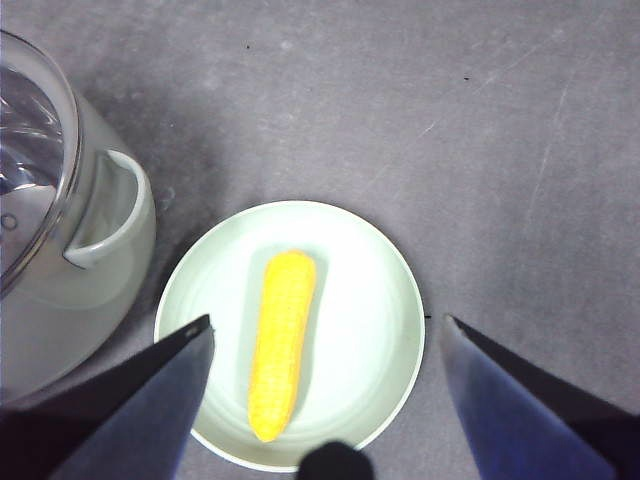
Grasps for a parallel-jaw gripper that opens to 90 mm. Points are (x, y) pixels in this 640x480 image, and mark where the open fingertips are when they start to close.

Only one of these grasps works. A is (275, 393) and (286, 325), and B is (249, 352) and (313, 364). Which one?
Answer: B

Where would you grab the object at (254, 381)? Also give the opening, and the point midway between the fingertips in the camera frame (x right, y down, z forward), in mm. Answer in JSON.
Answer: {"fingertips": [[248, 339], [319, 347]], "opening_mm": 55, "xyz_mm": [-34, 81, 347]}

